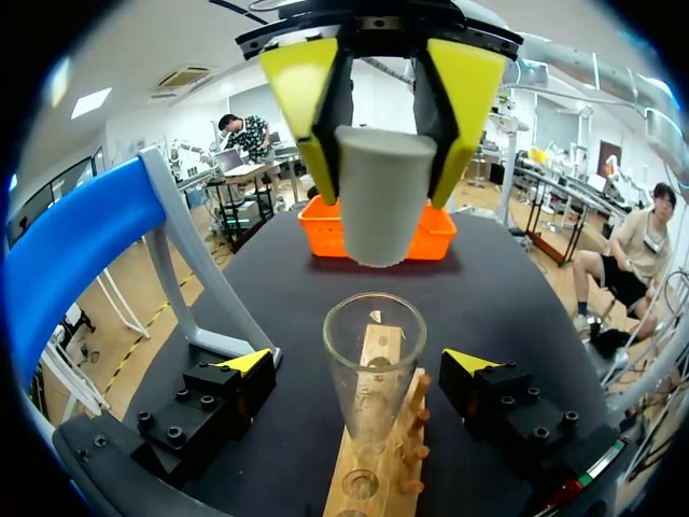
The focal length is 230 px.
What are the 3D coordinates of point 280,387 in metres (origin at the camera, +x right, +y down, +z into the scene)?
(-0.088, 0.138, 0.231)

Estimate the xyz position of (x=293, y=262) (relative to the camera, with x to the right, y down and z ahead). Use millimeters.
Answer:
(-123, -14, 443)

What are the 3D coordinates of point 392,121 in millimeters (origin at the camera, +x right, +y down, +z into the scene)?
(791, -3186, 4131)

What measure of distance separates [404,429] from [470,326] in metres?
0.180

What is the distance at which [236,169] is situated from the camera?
180.1 centimetres

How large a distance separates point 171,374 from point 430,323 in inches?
15.19

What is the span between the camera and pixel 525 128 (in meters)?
1.309

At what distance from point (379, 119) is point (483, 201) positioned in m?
2.871

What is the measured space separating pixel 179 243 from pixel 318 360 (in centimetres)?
20.3

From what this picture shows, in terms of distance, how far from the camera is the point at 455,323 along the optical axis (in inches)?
11.70

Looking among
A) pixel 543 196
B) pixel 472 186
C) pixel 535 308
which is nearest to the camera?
pixel 535 308

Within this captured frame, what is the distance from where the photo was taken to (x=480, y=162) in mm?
3591

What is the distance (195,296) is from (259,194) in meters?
1.387

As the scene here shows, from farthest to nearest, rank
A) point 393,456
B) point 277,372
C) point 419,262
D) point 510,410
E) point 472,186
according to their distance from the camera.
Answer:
point 472,186, point 419,262, point 277,372, point 393,456, point 510,410

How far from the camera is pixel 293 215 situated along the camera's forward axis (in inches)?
25.47

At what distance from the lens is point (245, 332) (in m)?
0.219

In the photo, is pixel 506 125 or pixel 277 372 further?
pixel 506 125

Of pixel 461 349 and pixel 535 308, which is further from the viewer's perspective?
pixel 535 308

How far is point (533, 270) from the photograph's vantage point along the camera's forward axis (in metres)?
0.383

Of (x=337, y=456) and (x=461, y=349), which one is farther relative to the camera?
(x=461, y=349)

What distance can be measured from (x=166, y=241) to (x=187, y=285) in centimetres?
196.0

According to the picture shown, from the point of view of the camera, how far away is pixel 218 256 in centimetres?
201.2

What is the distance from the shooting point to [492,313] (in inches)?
11.97
